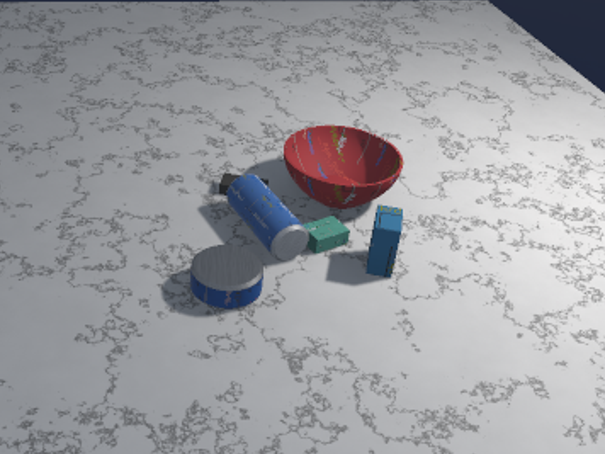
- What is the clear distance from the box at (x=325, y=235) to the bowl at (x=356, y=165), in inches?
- ~0.9 inches.
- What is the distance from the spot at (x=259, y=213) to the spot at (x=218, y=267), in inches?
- ~4.5 inches.
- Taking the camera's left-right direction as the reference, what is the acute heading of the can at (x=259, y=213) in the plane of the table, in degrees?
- ~60°.
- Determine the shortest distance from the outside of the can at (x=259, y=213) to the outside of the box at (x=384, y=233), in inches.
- ~3.0 inches.
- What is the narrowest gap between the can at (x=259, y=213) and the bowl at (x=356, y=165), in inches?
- ~1.5 inches.
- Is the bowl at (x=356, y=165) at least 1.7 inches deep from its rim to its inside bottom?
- Yes.
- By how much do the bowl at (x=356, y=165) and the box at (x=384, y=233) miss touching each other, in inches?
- ~2.0 inches.
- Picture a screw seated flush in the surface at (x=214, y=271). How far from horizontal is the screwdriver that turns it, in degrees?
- ~90°.
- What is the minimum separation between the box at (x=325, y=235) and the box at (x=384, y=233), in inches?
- ~1.1 inches.
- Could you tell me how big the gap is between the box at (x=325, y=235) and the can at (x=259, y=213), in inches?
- ~0.4 inches.
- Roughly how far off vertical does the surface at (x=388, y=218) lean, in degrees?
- ~90°.
